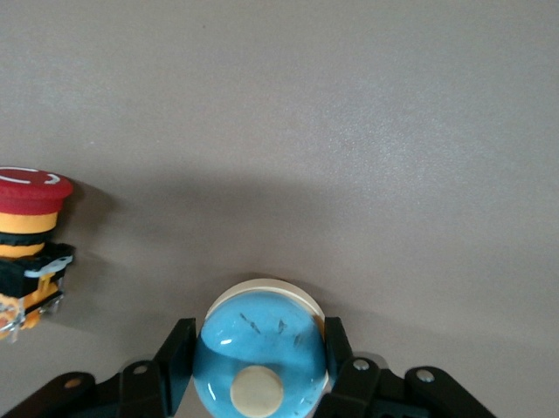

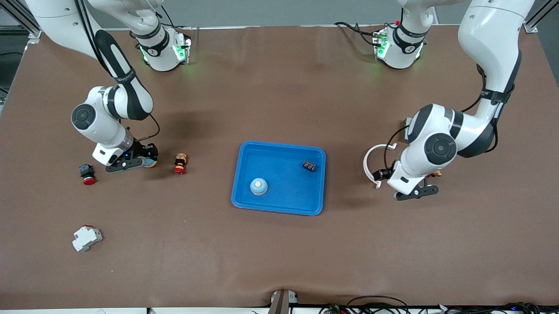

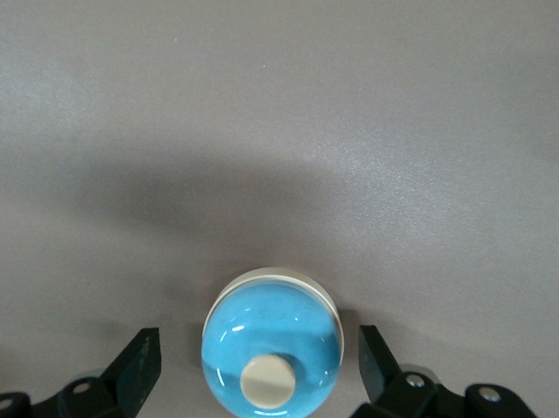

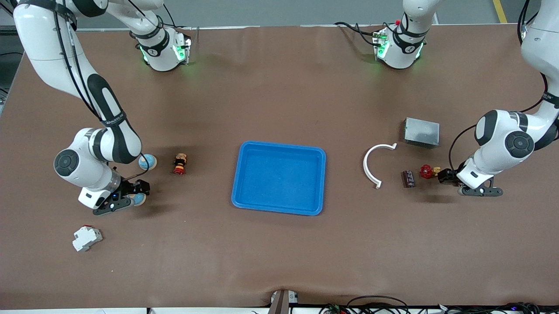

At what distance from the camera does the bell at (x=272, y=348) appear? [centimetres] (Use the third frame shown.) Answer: ~12.5 centimeters
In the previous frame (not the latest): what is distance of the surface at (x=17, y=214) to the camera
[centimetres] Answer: ~15.9 centimeters
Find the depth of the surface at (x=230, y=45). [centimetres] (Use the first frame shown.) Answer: ~16.4 centimeters
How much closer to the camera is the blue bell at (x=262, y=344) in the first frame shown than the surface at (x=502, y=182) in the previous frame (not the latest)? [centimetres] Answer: 2.0 centimeters
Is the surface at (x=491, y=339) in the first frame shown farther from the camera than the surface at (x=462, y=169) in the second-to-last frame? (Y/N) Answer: Y
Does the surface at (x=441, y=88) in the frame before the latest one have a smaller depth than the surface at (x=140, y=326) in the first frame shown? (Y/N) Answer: Y
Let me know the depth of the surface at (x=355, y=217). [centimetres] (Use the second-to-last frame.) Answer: ~15.5 centimeters
